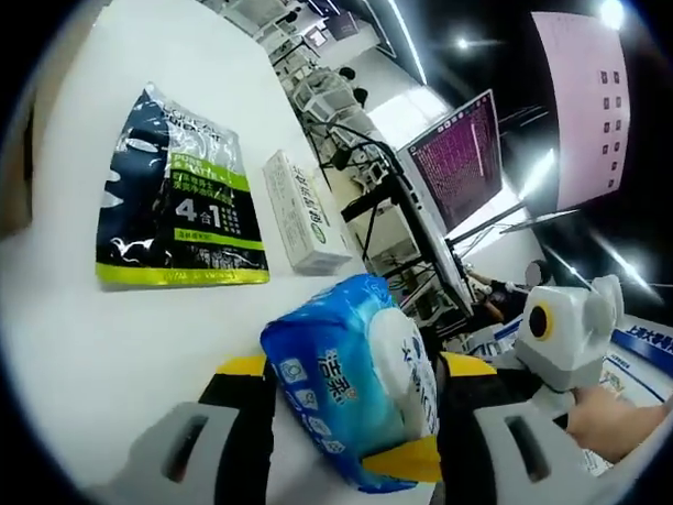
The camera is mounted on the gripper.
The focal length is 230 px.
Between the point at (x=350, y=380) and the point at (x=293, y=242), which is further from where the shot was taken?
the point at (x=293, y=242)
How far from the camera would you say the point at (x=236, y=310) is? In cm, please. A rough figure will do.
~12cm
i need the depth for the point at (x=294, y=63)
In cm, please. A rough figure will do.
~265cm
